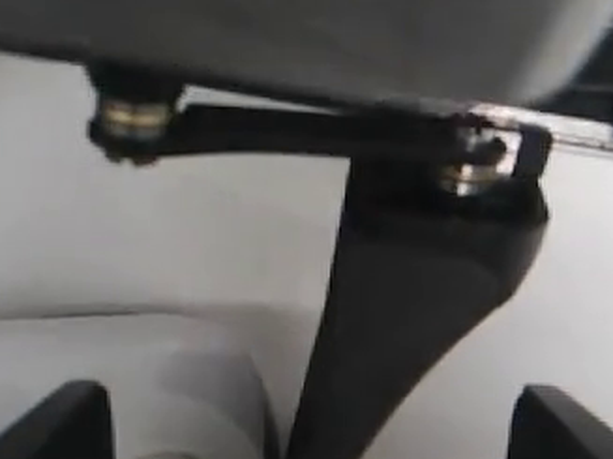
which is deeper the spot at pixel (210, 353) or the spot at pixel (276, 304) The spot at pixel (276, 304)
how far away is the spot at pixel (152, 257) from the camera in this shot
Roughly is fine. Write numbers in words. Eighteen centimetres
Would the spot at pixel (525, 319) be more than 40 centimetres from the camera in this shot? No
